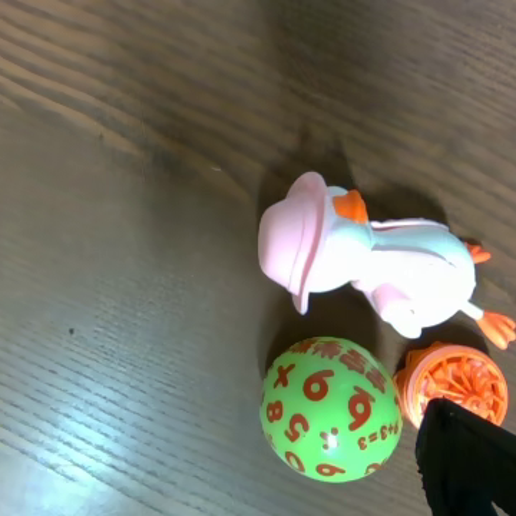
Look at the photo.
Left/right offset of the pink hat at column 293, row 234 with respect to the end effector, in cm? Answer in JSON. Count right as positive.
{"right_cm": 4.9}
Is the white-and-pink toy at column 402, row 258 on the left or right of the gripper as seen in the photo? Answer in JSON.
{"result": "right"}
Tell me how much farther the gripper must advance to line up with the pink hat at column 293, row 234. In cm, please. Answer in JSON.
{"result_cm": 12.9}
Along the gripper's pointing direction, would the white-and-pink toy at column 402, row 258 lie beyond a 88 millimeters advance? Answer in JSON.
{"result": true}
